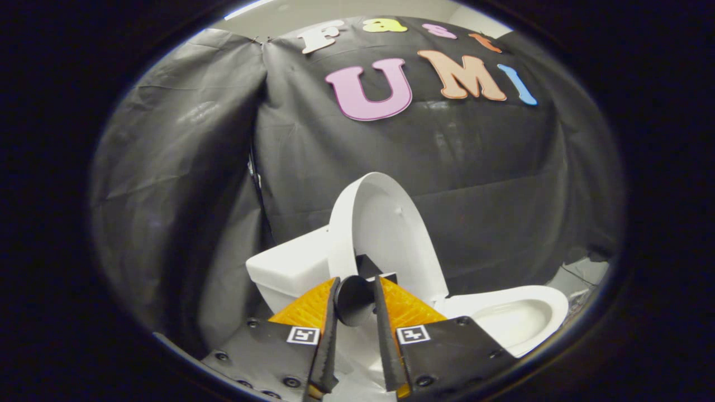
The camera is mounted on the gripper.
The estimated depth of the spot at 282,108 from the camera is 55.7cm.
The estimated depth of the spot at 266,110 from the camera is 55.3cm.
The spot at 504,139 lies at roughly 48.6cm from the camera.
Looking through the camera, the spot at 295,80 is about 53.3cm away.
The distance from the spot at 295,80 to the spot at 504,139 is 87.4cm.
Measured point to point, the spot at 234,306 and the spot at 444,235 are 68.7cm apart.
